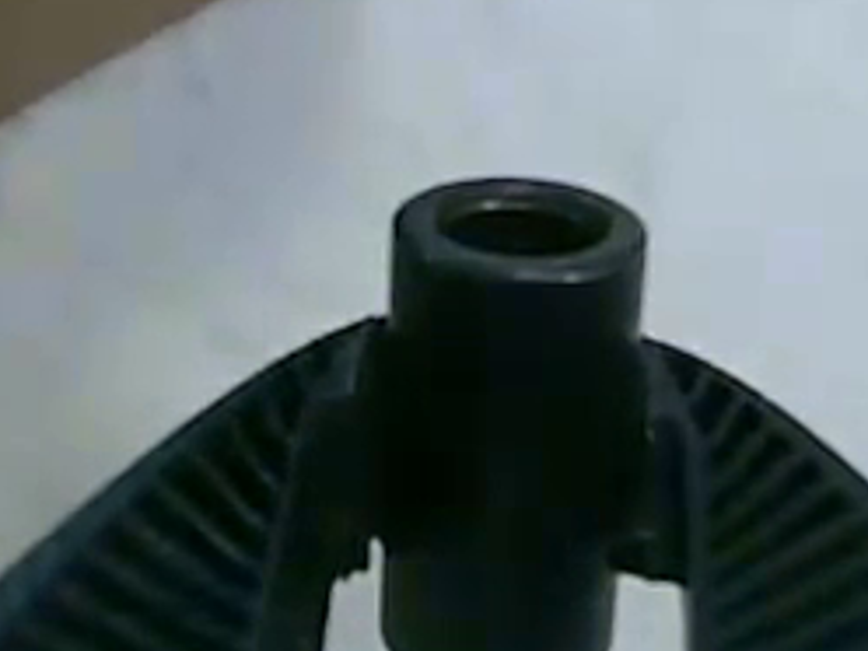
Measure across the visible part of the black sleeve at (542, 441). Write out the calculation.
Real size ≈ 2.1 cm
Endpoints: (383, 441), (649, 441)
Size in pixels = 649 - 383 = 266 px
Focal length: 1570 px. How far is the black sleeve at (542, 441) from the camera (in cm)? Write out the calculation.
Distance = focal length × real size / size in pixels = 1570 × 2.1 / 266 = 12.4 cm
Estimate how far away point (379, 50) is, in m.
0.199
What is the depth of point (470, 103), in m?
0.198
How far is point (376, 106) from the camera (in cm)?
19.6
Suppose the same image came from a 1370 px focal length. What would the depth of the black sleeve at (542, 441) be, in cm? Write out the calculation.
Distance = focal length × real size / size in pixels = 1370 × 2.1 / 266 = 10.8 cm
